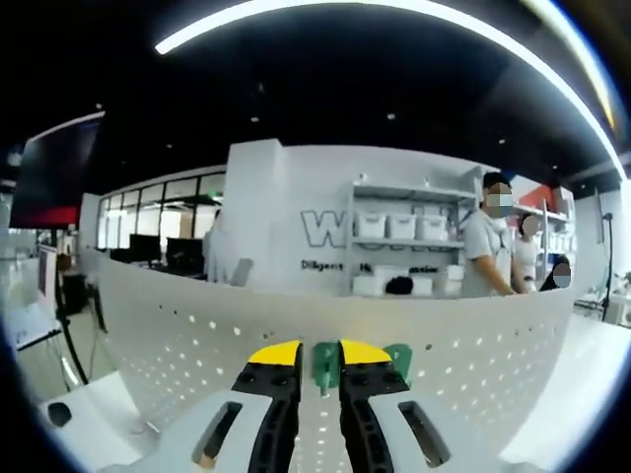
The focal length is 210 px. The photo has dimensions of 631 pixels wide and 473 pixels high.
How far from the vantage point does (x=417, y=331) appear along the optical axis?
0.438 feet

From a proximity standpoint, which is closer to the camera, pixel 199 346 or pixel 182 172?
pixel 199 346

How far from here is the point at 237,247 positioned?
8.244ft

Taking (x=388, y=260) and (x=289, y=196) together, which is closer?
(x=388, y=260)

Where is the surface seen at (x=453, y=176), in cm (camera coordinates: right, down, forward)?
(191.3, -95.8, 244.1)

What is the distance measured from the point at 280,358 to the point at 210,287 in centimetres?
10.7

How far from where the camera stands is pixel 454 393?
0.409ft

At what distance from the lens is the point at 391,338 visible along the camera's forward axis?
0.136m

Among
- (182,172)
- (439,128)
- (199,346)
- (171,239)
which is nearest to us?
(199,346)

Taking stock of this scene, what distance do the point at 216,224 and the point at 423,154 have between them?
9.811 ft

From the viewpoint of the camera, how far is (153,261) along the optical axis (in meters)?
2.197

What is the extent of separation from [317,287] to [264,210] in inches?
46.48

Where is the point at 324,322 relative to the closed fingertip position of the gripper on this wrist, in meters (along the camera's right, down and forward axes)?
(-0.007, 0.002, 0.016)

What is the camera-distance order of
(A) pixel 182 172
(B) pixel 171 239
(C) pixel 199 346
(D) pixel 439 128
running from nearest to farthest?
1. (C) pixel 199 346
2. (D) pixel 439 128
3. (B) pixel 171 239
4. (A) pixel 182 172

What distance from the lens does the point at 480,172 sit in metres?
1.919

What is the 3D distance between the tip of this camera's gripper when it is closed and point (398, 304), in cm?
4.7

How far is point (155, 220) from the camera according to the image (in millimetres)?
3487

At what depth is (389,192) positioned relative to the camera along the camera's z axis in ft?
7.125

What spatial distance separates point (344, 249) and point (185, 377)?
8.175 feet

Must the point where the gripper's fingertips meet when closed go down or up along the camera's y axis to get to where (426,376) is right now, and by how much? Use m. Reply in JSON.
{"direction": "down", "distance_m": 0.055}

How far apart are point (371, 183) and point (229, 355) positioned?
207.6 cm

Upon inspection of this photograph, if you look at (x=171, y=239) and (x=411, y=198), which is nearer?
(x=411, y=198)

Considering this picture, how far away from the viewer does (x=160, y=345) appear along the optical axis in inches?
6.70

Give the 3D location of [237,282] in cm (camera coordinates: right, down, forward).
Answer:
(-87.5, 41.2, 208.4)

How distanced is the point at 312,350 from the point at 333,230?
2518mm

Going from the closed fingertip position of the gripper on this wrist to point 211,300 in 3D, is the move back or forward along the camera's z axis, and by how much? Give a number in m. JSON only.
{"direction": "forward", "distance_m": 0.030}

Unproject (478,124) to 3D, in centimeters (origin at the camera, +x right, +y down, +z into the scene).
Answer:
(203.1, -152.0, 174.8)
